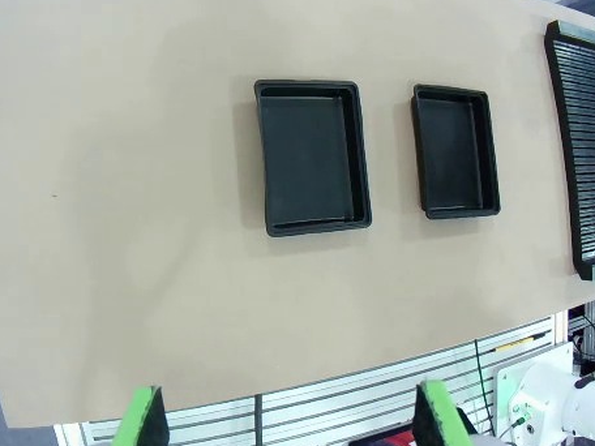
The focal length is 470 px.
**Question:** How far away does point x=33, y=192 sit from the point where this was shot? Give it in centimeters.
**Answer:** 48.6 cm, roughly.

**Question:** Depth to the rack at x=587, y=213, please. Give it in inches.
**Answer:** The depth is 29.6 in.

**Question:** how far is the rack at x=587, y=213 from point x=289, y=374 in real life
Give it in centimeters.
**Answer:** roughly 61.1 cm

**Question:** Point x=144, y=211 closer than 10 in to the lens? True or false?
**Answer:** False

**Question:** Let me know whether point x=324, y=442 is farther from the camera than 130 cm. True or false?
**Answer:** False

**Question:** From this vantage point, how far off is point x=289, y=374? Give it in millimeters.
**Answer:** About 585 mm from the camera.

